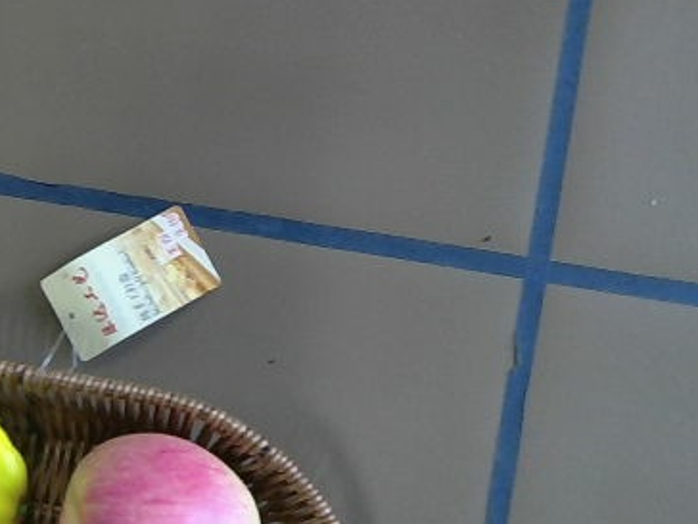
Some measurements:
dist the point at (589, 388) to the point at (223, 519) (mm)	173
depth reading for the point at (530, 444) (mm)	403
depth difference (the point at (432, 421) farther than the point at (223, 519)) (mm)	74
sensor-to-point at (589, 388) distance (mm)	403
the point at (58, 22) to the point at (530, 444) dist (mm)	289
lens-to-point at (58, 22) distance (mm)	402
